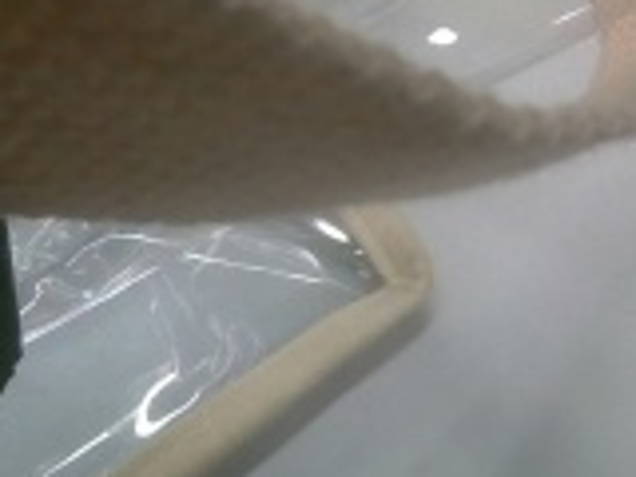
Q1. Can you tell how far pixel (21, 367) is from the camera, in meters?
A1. 0.157 meters

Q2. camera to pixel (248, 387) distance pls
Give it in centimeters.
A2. 15.5 centimeters

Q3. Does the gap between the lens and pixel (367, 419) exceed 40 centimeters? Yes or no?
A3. no

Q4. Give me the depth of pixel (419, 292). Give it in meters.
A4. 0.174 meters

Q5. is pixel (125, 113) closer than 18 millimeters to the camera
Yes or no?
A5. no

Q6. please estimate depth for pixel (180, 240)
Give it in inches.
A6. 7.0 inches

